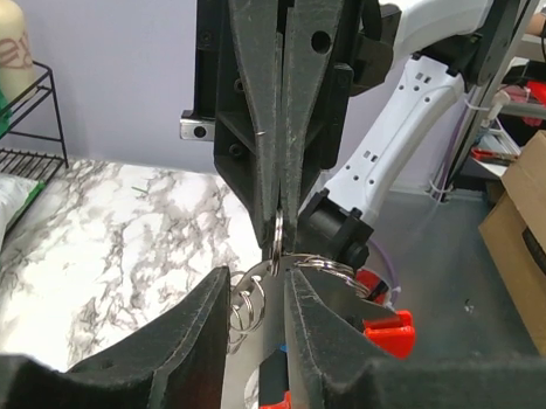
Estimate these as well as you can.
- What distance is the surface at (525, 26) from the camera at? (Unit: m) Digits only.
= 0.68
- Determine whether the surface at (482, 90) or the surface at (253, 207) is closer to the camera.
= surface at (253, 207)
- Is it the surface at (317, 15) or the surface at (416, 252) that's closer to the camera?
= surface at (317, 15)
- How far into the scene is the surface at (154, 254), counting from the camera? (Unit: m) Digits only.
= 0.64
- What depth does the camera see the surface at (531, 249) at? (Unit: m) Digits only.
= 0.62
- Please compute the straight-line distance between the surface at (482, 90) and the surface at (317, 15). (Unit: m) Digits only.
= 0.65
